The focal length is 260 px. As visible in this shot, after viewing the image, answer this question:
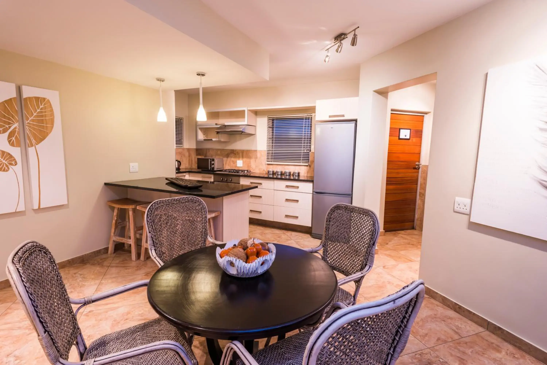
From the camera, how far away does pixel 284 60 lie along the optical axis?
134 inches

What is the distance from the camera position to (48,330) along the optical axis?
88 centimetres

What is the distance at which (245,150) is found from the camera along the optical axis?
5305 mm

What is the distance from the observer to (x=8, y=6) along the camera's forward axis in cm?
159

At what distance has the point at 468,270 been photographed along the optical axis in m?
2.17

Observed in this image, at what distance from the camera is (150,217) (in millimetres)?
1727

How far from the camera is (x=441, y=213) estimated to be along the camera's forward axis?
2400mm

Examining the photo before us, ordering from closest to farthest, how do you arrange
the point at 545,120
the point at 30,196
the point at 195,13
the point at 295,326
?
1. the point at 295,326
2. the point at 545,120
3. the point at 195,13
4. the point at 30,196

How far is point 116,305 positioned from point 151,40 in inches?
88.1

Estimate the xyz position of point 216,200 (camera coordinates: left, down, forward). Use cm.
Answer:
(62, 20, 282)

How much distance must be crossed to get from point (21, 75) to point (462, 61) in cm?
400

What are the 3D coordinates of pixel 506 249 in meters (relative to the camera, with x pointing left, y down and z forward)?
(-1.70, 0.49, 1.90)

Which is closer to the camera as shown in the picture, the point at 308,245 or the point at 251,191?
the point at 308,245

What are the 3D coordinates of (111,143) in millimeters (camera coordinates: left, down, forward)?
(2049, -490, 3279)

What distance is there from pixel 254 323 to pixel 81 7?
2.03 m

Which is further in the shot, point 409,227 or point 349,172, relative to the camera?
point 409,227

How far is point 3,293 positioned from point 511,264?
4.25m

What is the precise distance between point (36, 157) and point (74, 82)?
924 mm

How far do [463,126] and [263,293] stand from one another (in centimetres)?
216

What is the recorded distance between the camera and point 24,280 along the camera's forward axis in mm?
848

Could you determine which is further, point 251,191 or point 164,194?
point 251,191

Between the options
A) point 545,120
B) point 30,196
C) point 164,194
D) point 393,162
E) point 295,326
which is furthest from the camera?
point 393,162

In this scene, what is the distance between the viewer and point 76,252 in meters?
3.05
